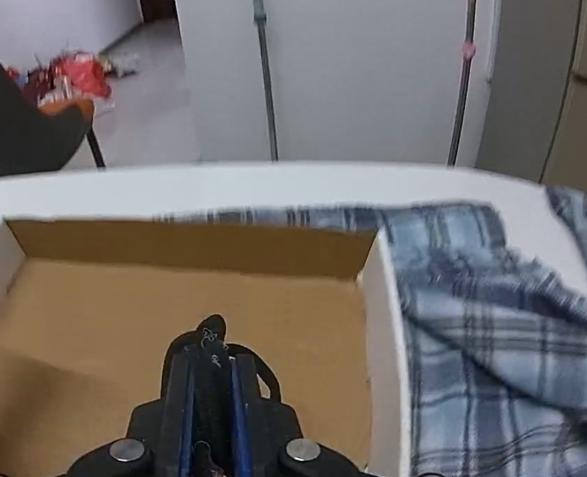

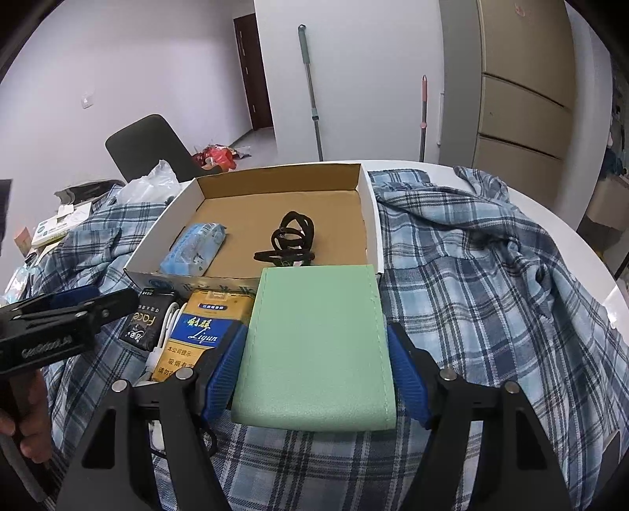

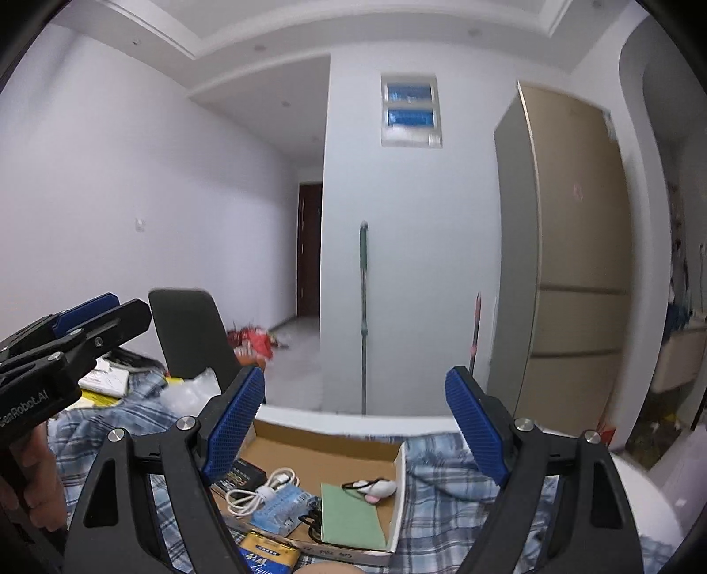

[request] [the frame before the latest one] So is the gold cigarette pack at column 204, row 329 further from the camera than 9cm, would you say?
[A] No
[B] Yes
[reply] [B] Yes
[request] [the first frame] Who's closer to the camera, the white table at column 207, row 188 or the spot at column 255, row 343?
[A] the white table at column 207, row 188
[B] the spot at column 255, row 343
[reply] [B] the spot at column 255, row 343
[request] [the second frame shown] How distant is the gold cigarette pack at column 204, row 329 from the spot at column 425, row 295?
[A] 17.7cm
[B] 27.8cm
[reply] [A] 17.7cm
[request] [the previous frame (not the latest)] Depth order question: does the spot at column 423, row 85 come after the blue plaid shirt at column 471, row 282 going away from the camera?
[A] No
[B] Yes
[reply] [B] Yes
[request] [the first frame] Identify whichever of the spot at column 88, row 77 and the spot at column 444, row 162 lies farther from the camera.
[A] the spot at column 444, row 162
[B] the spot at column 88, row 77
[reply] [B] the spot at column 88, row 77
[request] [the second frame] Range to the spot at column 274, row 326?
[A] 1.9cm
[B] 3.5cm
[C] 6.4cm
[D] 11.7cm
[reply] [D] 11.7cm
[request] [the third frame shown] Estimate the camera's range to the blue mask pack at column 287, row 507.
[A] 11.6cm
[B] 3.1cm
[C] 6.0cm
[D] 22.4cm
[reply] [D] 22.4cm
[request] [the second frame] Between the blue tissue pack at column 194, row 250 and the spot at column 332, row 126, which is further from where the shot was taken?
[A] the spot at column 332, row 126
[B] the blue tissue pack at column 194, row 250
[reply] [A] the spot at column 332, row 126
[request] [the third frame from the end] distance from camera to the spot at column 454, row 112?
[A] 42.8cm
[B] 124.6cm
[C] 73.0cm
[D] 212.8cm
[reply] [B] 124.6cm
